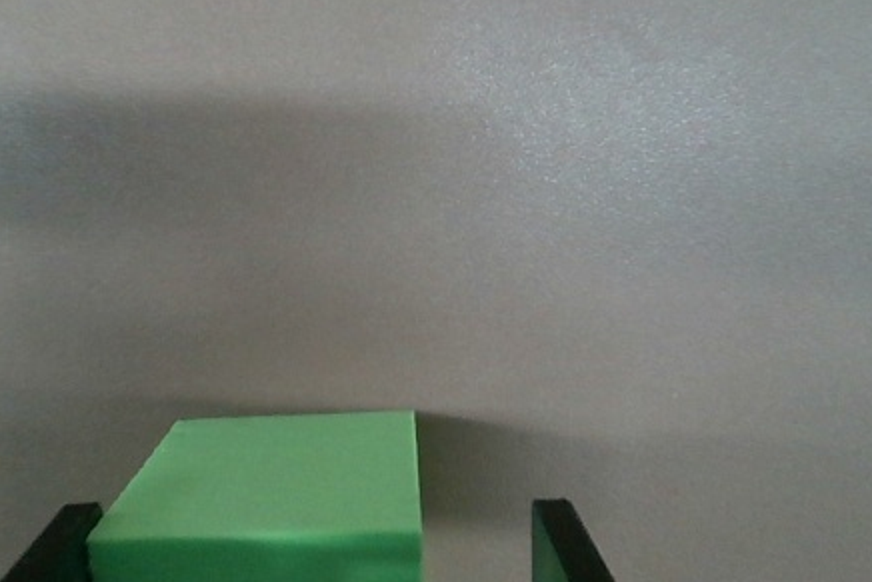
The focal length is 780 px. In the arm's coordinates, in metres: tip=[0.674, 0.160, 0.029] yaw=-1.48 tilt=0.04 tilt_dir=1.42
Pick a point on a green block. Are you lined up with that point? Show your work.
Green block: at (267, 555)
Spot straight below the gripper: (319, 517)
Gap right in the picture: about -0.006 m
Gap up in the picture: about 0.009 m (measured in the arm's xy plane; from this camera angle, the point appears below the landing spot)
Picture right, in the arm's axes = (cos(yaw), sin(yaw)) = (cos(-1.48), sin(-1.48)) = (0.091, -0.996)
Picture up, in the arm's axes = (-sin(yaw), cos(yaw)) = (0.996, 0.091)
Move = gap right * picture right + gap up * picture up = -0.006 * (0.091, -0.996) + 0.009 * (0.996, 0.091) = (0.008, 0.007) m
Goal = tip + move = (0.674, 0.160) + (0.008, 0.007) = (0.682, 0.167) m
Distance to move = sqrt(0.008^2 + 0.007^2) = 0.011 m
Lined up (within 0.02 m)? 0.011 < 0.02, so yes
